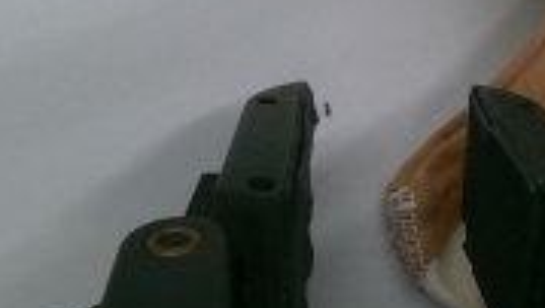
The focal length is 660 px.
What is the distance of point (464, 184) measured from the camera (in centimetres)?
9.4

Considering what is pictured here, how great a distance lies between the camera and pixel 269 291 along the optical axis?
74mm

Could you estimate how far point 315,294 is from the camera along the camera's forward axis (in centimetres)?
10.4

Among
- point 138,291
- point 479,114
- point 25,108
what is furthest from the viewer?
point 25,108

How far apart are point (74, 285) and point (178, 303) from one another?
0.044 meters

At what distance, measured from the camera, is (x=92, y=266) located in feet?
0.334

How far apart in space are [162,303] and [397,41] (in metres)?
0.076

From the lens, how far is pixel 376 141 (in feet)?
0.372

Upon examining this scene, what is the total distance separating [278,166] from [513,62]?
0.064 m

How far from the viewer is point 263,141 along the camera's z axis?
8.3 centimetres

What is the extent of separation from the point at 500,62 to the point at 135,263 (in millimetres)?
84

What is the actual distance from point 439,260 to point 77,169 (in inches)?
2.33

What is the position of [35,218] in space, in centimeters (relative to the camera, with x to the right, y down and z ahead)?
(-3.5, 1.0, 10.4)

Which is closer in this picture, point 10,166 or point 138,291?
point 138,291

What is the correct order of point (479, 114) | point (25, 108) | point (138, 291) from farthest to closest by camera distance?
point (25, 108), point (479, 114), point (138, 291)

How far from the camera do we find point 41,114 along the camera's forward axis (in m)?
0.109

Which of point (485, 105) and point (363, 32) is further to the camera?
point (363, 32)

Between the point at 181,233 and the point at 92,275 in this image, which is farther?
the point at 92,275

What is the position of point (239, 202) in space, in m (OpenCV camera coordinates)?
(-0.003, 0.005, 0.073)

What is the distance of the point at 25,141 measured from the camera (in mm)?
107

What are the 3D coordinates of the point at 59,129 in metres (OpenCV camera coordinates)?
(-0.034, -0.004, 0.109)

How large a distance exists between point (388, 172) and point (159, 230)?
1.98 inches

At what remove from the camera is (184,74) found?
114mm
